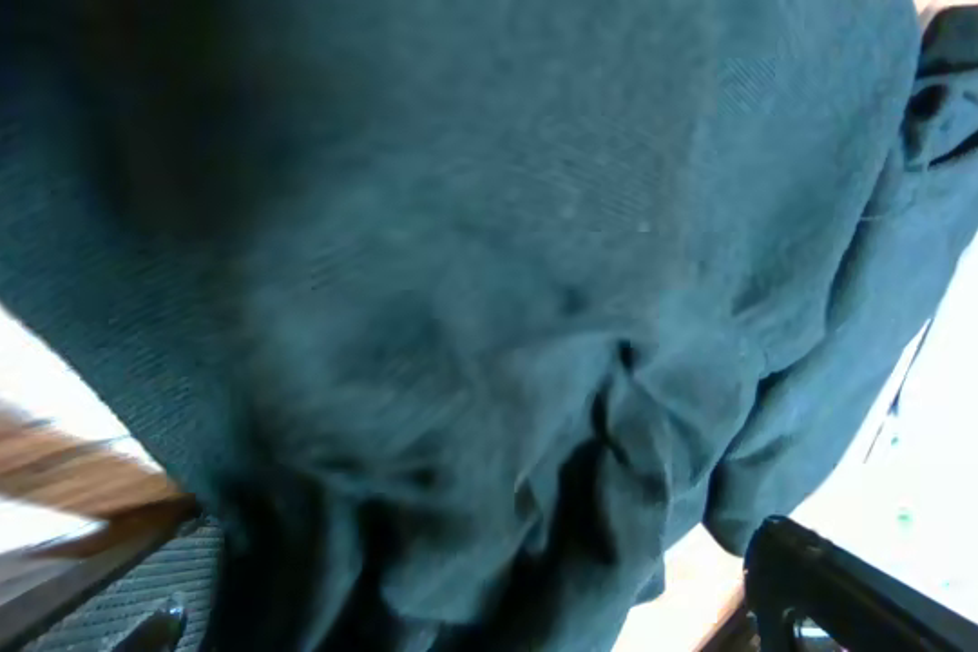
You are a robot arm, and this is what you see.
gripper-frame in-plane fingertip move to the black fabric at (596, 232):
2.1 cm to the right, 4.0 cm up
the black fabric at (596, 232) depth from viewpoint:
10.8 cm
